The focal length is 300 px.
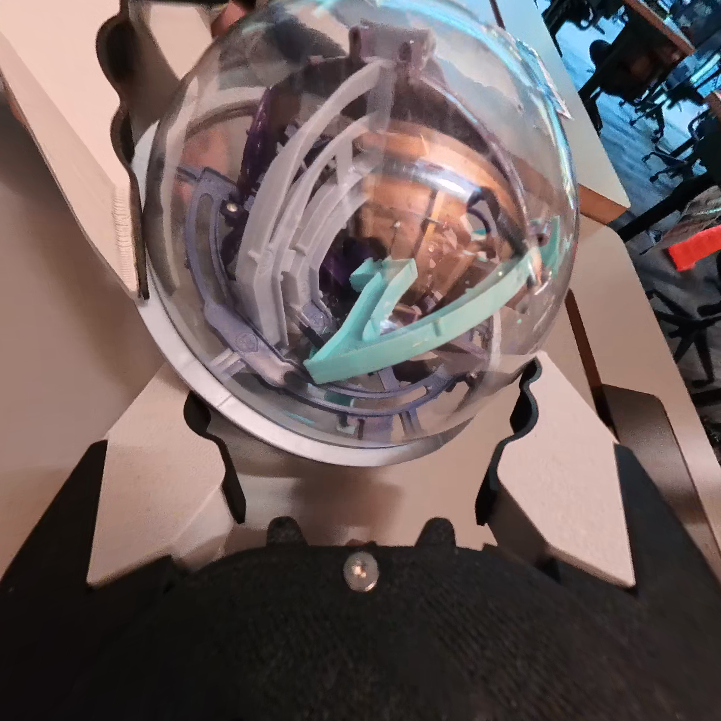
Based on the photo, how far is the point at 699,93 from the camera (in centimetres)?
342.8

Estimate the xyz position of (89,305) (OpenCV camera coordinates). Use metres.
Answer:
(-0.143, -0.029, 0.159)

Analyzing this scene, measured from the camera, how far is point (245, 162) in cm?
7.8

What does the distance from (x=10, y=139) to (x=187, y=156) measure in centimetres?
19.7

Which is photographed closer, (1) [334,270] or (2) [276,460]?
(1) [334,270]

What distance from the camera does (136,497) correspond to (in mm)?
64

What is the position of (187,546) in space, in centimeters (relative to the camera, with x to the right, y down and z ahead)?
(-3.4, 3.6, 5.9)

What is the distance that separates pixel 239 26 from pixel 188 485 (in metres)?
0.118

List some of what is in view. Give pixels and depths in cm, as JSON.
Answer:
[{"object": "ball", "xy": [351, 234], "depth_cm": 7.7}]

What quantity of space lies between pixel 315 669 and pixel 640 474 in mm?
78

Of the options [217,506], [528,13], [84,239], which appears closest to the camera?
[217,506]

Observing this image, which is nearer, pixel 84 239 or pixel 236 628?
pixel 236 628

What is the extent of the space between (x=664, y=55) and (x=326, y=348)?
3.624 m

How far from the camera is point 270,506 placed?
0.156 m

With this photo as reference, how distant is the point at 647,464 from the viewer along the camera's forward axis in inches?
11.10

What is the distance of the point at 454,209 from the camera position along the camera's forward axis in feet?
0.252

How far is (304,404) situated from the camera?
0.287ft

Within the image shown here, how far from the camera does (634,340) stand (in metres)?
0.359
